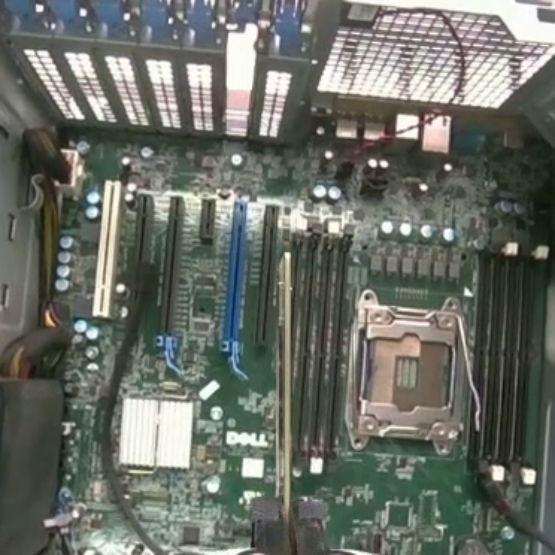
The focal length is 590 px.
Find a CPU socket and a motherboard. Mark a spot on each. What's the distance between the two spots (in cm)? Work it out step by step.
CPU socket: at (403, 366), depth ≈ 38.1 cm
Motherboard: at (339, 346), depth ≈ 38.0 cm
Difference in the image plane ≈ 4.4 cm
Depth difference = 38.1 - 38.0 = 0.1 cm
Distance = sqrt(difference in the image plane^2 + depth difference^2) = sqrt(4.4^2 + 0.1^2) = 4.4 cm
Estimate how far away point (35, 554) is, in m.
0.321
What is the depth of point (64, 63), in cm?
29.9
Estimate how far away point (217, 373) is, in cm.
37.8
